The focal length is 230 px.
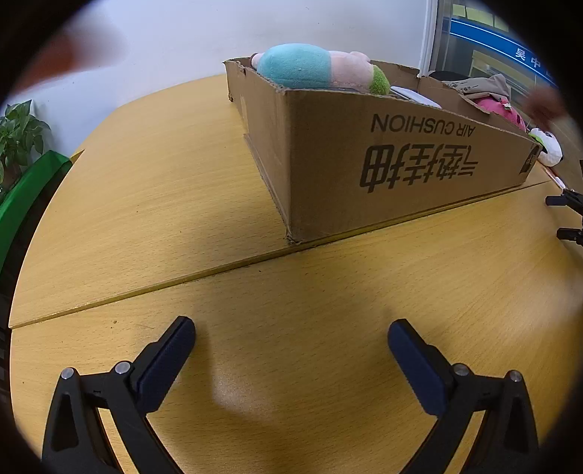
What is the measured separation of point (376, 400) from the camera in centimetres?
8.5

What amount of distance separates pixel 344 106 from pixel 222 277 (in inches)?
4.33

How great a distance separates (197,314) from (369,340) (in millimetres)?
94

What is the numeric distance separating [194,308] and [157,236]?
70mm

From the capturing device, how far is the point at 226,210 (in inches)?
6.51

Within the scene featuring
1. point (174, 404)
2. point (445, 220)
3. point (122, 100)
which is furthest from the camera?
point (122, 100)

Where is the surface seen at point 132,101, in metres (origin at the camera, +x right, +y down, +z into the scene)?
(-0.545, -0.481, 0.552)

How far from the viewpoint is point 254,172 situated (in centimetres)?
19.6

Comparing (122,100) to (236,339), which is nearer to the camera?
(236,339)

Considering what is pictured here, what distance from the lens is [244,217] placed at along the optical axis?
0.528 feet

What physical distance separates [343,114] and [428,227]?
0.120m

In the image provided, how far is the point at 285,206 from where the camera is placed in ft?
0.418

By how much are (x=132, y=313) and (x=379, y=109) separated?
6.77 inches

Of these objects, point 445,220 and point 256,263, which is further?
point 445,220

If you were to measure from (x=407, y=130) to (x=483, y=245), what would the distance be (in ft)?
0.430

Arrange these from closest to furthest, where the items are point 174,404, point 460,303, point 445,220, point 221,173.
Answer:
1. point 174,404
2. point 460,303
3. point 445,220
4. point 221,173

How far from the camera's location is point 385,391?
0.088 metres

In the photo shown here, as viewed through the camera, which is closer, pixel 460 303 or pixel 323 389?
pixel 323 389

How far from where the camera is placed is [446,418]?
39 millimetres

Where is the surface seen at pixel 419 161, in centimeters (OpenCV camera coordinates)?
(7.4, -4.5, 11.5)

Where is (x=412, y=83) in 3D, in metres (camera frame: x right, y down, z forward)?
(0.291, -0.375, 0.407)

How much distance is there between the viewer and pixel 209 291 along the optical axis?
0.405 feet

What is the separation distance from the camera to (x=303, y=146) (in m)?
0.092
